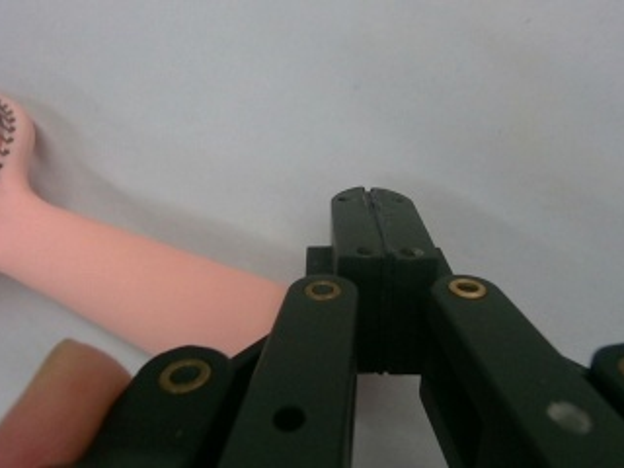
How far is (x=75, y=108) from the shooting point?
0.484 ft

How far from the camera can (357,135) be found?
13.0cm

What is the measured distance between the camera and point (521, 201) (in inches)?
4.58

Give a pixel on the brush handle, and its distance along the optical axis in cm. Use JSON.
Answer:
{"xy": [112, 268], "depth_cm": 10.5}

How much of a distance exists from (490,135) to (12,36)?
17.1 centimetres

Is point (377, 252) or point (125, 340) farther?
point (125, 340)

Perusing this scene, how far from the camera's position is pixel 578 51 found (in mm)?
127

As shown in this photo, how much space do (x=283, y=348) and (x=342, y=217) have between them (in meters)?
0.04

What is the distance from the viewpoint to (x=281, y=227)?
126mm

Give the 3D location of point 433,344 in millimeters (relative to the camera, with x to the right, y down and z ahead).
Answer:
(23, 20, 77)

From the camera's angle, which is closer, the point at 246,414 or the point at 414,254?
the point at 246,414

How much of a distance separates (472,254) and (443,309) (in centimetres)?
5.1

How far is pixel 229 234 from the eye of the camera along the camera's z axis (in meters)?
0.13

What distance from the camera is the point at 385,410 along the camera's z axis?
0.354 ft

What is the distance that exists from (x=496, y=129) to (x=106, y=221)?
0.12 m

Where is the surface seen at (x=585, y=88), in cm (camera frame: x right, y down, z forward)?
(8.3, -4.4, 12.3)

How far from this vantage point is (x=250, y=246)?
12.5 cm

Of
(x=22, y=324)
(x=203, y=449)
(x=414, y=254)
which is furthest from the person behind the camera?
(x=22, y=324)
